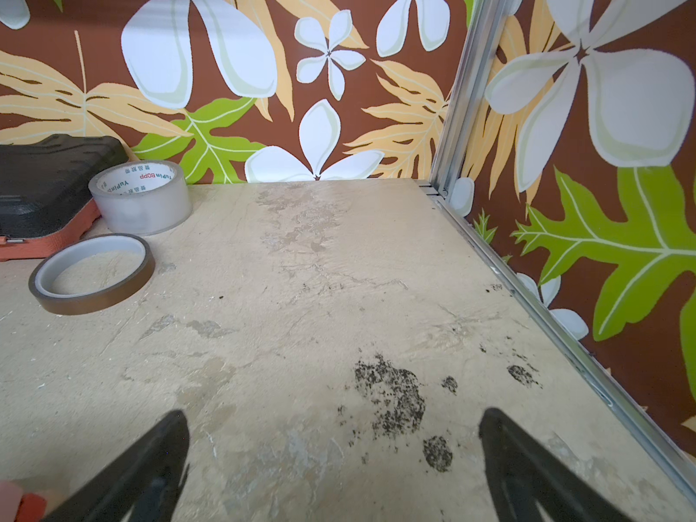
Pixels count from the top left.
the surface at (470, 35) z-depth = 42.1 centimetres
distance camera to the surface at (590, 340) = 31.8 centimetres
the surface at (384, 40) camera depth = 40.4 centimetres
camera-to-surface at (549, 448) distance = 19.8 centimetres
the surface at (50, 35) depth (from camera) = 32.0 centimetres
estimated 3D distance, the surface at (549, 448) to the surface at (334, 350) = 15.2 centimetres
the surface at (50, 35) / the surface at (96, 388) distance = 39.0 centimetres
